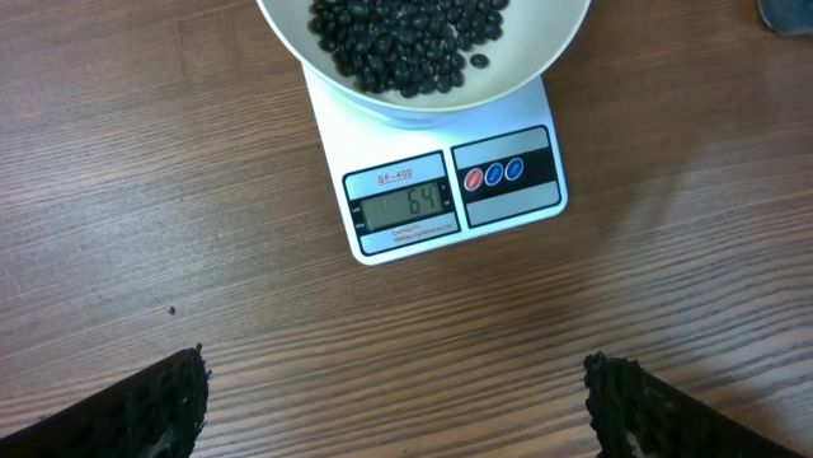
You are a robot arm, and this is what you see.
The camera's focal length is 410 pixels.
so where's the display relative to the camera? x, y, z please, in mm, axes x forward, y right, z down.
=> 271, 4, -18
